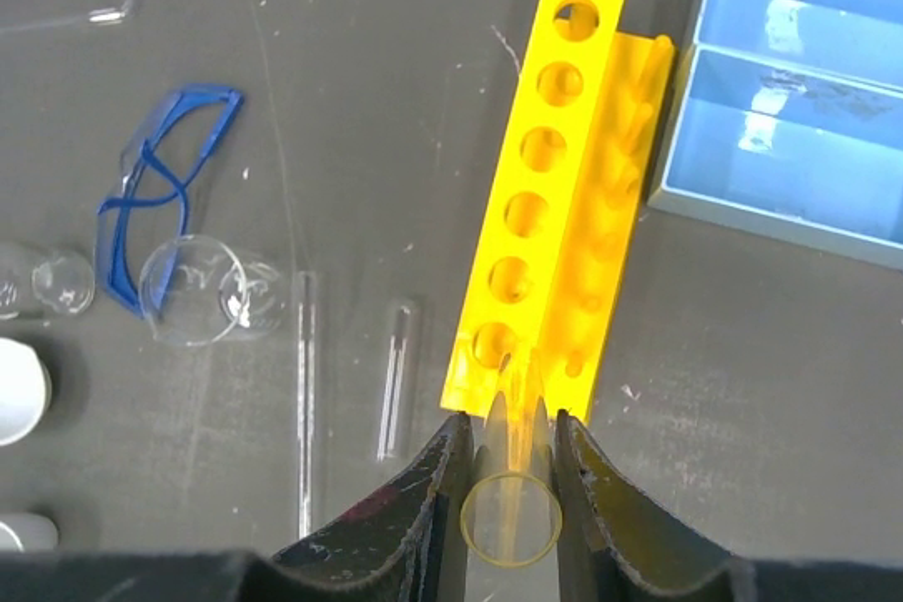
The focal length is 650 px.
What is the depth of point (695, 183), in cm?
39.1
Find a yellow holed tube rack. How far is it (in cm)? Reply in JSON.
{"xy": [562, 202], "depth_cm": 30.7}
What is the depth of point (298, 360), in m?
0.405
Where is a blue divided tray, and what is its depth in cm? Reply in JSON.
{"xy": [825, 162], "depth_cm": 38.8}
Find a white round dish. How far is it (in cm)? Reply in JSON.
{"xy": [24, 376], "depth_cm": 39.0}
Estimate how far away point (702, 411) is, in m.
0.398
